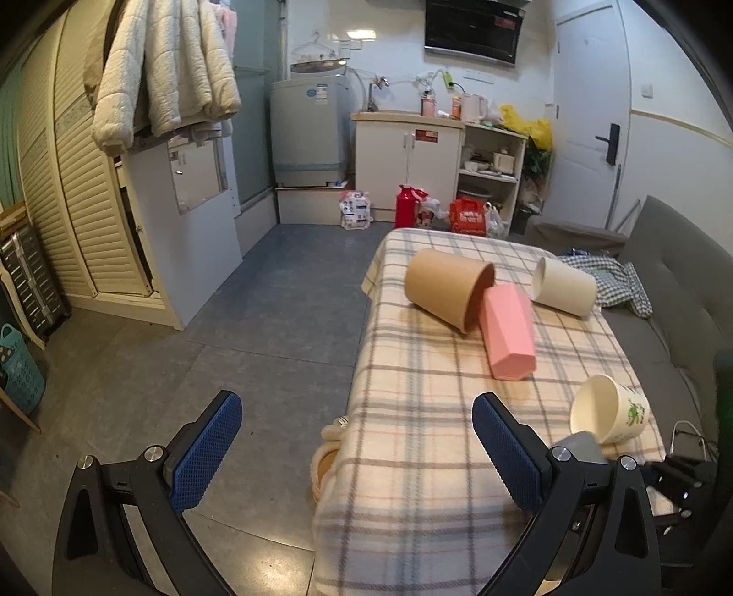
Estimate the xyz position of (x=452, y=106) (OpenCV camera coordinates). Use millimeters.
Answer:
(726, -1557, 1610)

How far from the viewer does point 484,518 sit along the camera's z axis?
0.518 feet

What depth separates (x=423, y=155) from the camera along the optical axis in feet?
5.329

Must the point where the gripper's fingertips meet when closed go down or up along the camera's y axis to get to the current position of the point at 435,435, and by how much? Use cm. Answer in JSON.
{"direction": "down", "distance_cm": 7.0}

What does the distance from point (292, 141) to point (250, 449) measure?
1768mm

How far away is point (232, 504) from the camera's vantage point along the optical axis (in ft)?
1.834

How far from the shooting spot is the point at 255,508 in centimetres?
56.1

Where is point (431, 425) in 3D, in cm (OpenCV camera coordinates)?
(6.7, 9.9, 23.0)

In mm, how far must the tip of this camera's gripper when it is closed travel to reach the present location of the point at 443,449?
135

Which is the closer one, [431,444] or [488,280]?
[431,444]

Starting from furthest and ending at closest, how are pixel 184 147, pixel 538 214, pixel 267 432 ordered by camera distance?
1. pixel 538 214
2. pixel 184 147
3. pixel 267 432

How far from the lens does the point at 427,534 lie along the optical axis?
15.4 cm

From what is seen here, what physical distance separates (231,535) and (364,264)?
134.5cm

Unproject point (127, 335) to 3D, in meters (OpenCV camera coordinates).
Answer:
(-1.087, 0.103, 1.015)

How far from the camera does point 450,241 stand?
528 millimetres

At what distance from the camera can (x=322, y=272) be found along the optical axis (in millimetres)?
1432

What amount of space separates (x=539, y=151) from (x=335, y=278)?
70.18 inches

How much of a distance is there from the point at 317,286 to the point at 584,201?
171.3cm

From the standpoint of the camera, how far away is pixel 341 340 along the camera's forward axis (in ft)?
3.449

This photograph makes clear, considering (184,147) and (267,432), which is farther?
(184,147)

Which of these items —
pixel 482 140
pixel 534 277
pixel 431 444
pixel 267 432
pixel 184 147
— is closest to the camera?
pixel 431 444

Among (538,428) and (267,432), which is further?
(267,432)

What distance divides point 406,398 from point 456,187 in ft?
6.096

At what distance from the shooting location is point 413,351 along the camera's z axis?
0.982ft

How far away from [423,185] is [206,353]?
1.656 meters

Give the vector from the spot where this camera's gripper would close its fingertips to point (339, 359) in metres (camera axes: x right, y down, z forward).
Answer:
(-0.058, 0.126, 0.847)

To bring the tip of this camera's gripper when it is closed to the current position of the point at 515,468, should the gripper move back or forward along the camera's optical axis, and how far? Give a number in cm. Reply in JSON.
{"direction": "back", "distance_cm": 6.2}
